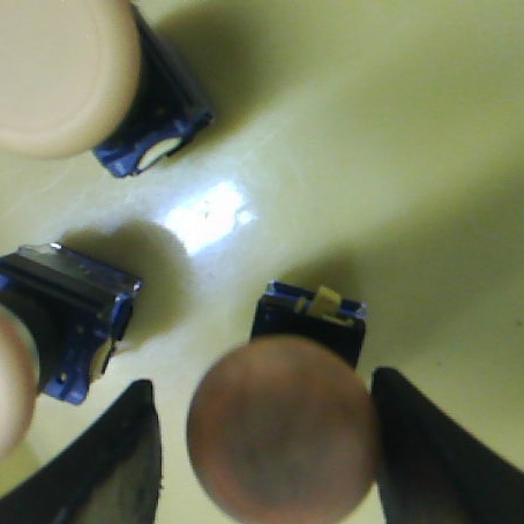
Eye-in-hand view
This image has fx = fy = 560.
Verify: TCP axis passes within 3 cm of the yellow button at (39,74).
no
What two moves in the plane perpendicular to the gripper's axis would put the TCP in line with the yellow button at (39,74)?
4.3 cm to the left, 6.7 cm up
